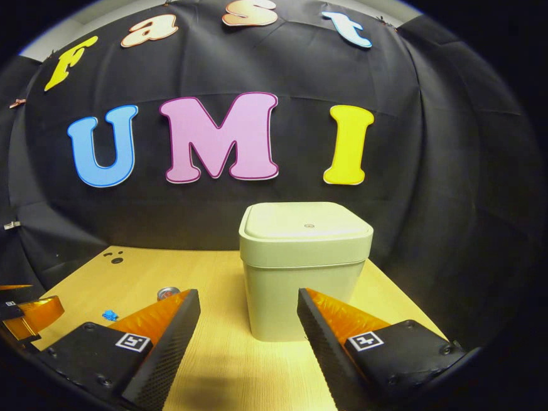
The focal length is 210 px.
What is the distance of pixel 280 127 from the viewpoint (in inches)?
21.84

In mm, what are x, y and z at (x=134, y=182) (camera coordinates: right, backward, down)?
(-468, -562, -90)

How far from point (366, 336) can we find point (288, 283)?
203mm

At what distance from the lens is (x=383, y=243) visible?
2.638 feet

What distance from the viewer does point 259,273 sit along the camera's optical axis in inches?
10.26

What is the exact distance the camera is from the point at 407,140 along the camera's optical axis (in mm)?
619

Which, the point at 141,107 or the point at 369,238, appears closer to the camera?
the point at 369,238

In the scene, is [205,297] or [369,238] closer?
[369,238]

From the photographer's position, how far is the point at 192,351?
281 mm

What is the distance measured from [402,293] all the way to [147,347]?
60.3 centimetres

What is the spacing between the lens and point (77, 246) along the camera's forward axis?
0.604 metres

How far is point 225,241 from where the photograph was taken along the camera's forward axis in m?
0.718

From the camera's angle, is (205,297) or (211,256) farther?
(211,256)

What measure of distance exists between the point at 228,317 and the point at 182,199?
437 millimetres

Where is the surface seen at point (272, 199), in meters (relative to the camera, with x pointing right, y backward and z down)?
(-0.003, -0.654, -0.023)

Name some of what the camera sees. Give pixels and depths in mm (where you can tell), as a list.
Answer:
- bin [302, 270]: 254 mm
- desk [222, 377]

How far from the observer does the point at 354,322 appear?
0.288ft

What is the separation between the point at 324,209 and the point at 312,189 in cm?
29.4
